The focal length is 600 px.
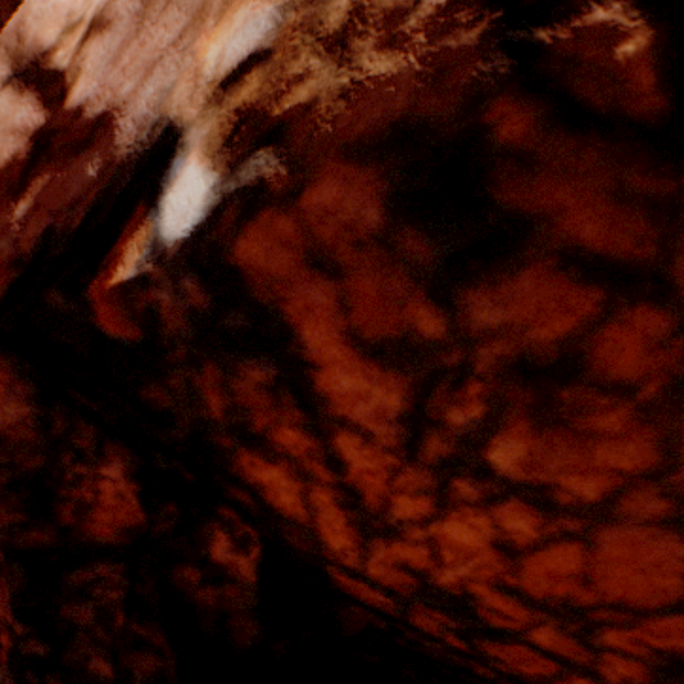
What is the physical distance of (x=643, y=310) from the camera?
2.17 metres

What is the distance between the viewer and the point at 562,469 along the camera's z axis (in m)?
2.60

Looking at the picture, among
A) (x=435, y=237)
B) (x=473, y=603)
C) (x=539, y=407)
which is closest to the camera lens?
(x=435, y=237)

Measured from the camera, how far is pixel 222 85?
3014 millimetres

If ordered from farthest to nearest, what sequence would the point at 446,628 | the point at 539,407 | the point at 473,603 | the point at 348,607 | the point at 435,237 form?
the point at 348,607 > the point at 446,628 > the point at 473,603 > the point at 539,407 > the point at 435,237

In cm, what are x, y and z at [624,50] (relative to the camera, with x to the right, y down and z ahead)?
(86, -87, 201)

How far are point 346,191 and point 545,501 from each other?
1.64 meters

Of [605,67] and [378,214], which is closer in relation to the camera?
[605,67]

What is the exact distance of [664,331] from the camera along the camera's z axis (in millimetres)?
2182

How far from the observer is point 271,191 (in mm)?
2550

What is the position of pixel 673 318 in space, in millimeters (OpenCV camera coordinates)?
(1164, -67, 2166)

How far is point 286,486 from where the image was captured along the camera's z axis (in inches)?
138

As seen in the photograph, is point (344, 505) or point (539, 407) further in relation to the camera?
point (344, 505)

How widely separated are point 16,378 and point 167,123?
1.75 m

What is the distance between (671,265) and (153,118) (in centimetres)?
251

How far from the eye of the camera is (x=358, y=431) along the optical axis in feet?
9.87

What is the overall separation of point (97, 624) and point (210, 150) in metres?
3.31

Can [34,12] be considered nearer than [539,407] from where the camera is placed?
No

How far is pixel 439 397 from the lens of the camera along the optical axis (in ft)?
8.83

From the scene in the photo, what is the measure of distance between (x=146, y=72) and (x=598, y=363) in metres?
2.76

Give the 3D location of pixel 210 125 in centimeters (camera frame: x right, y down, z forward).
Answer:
(-60, -97, 295)

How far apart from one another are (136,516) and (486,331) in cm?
272

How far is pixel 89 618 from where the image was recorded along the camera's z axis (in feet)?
13.4
